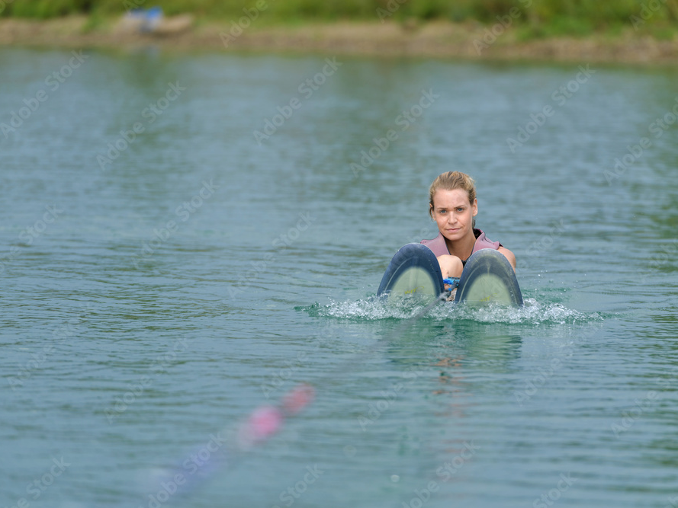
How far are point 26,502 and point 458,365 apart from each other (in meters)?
5.46

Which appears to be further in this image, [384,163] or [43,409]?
[384,163]

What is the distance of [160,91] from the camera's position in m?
69.3

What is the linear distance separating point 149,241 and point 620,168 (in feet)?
54.5

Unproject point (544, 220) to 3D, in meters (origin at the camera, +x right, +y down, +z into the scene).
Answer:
(2.85, -0.47, 31.22)

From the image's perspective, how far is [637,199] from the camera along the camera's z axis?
35.0m

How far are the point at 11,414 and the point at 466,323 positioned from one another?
5.59 m

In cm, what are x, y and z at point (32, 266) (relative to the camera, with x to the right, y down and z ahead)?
(-325, 13, 2382)

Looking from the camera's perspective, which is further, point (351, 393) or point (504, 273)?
point (504, 273)

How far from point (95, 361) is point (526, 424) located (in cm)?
392

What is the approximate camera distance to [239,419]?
14.4 meters

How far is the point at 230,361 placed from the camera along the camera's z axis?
55.8 ft

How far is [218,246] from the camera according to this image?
26877 millimetres

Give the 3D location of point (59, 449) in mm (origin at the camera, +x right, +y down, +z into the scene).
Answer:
(-1654, 1159, 13283)

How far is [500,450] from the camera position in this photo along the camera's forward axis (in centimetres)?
1342

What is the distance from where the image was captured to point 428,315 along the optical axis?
63.3ft

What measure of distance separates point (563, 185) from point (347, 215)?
770 cm

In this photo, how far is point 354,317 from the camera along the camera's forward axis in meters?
19.7

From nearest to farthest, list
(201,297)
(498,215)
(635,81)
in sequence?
1. (201,297)
2. (498,215)
3. (635,81)

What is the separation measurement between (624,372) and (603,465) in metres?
3.76

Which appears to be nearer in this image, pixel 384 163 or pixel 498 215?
pixel 498 215

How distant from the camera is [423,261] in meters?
19.0

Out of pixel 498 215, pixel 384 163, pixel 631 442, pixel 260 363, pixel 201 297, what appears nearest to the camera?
pixel 631 442
